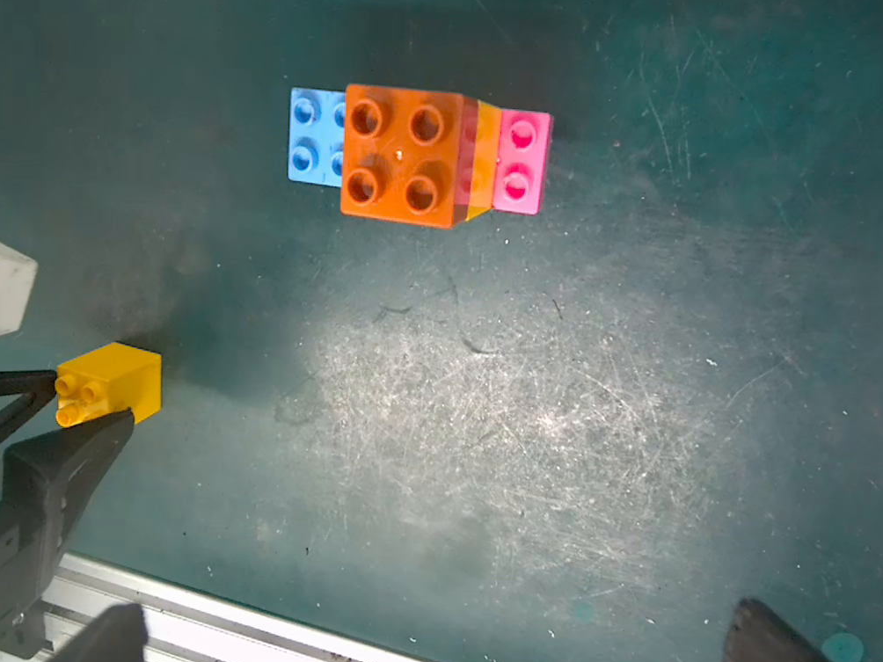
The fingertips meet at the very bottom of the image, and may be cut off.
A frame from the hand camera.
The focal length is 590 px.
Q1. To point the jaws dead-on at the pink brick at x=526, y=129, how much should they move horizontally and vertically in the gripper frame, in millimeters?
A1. right 36, then up 49

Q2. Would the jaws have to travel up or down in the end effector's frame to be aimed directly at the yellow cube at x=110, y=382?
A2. down

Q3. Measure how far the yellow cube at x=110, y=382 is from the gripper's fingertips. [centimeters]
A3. 25.2

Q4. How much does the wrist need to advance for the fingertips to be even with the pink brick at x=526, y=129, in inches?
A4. 5.6

